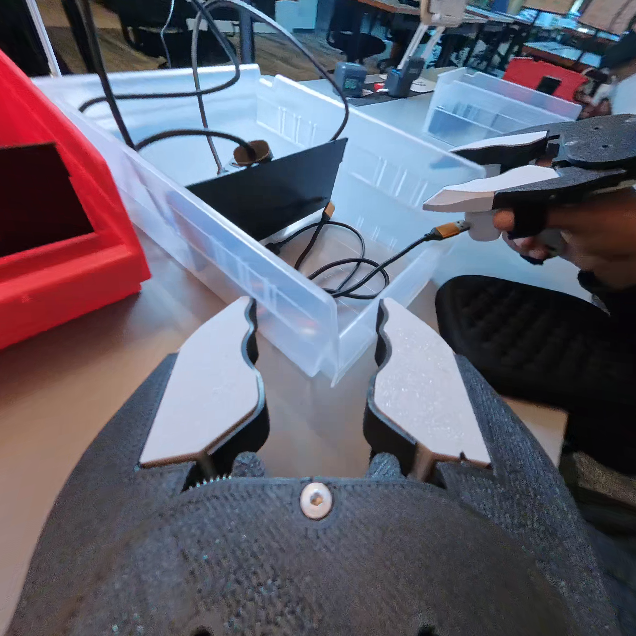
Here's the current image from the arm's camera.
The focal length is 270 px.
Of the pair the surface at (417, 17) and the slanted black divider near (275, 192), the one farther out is the surface at (417, 17).
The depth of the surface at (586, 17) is 58 inches.
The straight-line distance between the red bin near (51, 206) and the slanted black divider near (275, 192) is 7 inches.
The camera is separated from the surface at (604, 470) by 36 inches.
